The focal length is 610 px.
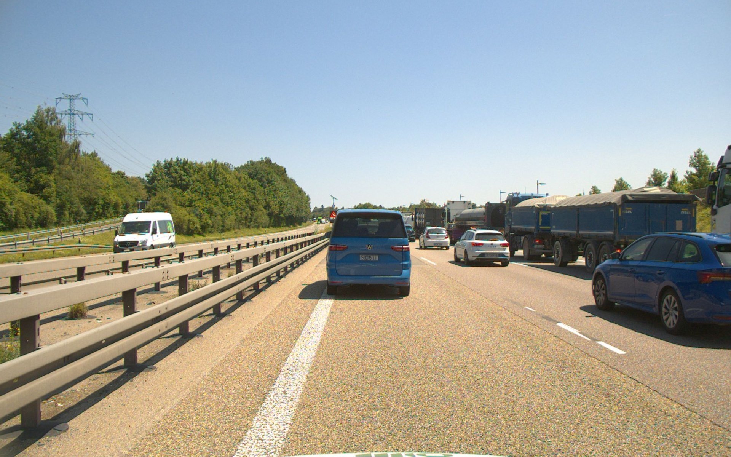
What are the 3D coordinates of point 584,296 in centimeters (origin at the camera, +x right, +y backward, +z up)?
(480, -1387, -154)

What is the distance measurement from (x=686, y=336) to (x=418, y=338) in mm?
3866

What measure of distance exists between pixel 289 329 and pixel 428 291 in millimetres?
6177

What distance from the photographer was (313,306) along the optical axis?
11.8 meters

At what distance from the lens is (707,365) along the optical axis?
273 inches

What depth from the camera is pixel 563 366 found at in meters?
6.88

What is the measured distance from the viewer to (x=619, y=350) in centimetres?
774

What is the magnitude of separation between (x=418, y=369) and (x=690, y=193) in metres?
15.9

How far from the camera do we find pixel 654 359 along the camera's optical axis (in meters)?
7.21

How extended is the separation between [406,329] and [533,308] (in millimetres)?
3548

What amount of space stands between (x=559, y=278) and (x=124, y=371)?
49.8 feet

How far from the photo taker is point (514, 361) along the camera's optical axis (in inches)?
281

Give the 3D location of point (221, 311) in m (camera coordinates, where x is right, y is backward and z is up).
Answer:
(-2.57, -10.51, -1.41)

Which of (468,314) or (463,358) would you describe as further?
(468,314)

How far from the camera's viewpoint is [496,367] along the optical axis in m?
6.75

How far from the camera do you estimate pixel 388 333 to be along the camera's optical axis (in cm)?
904

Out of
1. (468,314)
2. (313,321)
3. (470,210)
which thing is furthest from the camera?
(470,210)

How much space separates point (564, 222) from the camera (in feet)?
80.1

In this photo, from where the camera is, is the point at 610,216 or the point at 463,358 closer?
the point at 463,358

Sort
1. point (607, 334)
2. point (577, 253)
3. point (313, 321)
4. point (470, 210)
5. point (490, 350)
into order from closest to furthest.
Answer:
1. point (490, 350)
2. point (607, 334)
3. point (313, 321)
4. point (577, 253)
5. point (470, 210)

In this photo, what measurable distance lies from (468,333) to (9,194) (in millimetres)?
84450

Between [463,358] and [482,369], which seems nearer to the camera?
[482,369]

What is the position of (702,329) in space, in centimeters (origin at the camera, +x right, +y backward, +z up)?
(465, -864, -140)
